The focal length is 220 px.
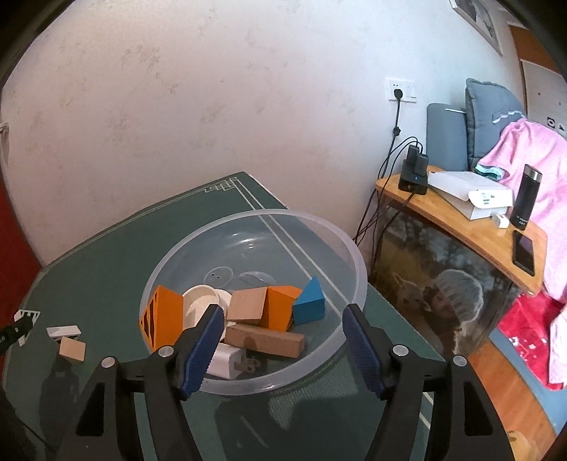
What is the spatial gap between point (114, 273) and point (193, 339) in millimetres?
326

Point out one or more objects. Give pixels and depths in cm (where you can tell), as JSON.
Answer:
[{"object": "small wooden block", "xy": [72, 349]}, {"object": "blue wedge", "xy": [309, 303], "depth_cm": 16.9}, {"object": "white plug", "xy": [227, 358], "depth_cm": 13.5}, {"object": "wooden side table", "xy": [461, 220], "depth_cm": 42.7}, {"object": "white lid", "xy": [200, 301], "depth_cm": 19.5}]

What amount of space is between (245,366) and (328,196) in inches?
24.44

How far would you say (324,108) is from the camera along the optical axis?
526 millimetres

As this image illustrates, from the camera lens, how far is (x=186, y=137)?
0.450m

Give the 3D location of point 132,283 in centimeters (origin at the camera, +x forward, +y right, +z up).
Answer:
(26.2, -22.4, -5.0)

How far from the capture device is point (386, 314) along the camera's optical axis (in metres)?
0.178

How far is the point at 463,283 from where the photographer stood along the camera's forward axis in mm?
469

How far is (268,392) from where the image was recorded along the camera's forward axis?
0.465 ft

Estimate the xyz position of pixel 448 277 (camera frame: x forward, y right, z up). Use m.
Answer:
(0.519, 0.491, -0.084)

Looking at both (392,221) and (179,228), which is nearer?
(179,228)

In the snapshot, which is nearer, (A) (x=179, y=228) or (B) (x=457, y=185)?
(A) (x=179, y=228)

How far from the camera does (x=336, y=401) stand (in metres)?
0.129

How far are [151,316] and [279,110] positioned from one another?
55.2cm

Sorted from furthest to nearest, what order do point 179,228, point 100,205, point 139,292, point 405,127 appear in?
point 405,127 → point 100,205 → point 179,228 → point 139,292

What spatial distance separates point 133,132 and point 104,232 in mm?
265

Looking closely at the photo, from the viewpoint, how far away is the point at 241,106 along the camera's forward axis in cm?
45.6

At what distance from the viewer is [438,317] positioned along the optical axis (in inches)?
23.38
